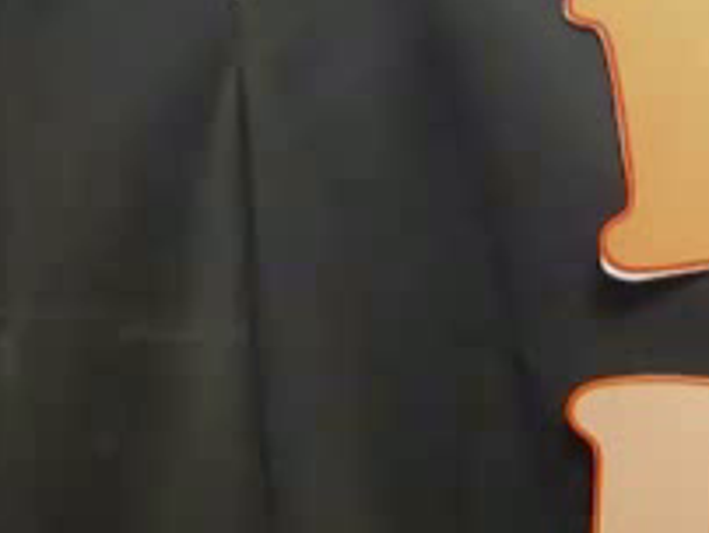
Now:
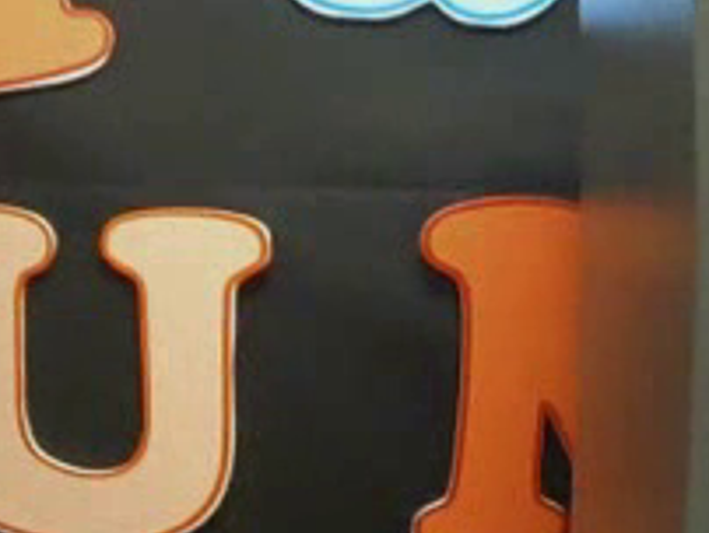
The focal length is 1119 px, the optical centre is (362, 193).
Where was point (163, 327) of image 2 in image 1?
out of view
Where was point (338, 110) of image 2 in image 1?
out of view
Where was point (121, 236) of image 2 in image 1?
out of view
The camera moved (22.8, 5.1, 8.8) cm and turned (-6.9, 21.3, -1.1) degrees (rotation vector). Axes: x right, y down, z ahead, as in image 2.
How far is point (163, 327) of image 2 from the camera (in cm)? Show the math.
Same point in image 1: out of view, so can't triangulate
Depth ≈ 84.0 cm
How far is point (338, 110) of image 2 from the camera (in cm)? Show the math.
Same point in image 1: out of view, so can't triangulate
Depth ≈ 84.8 cm
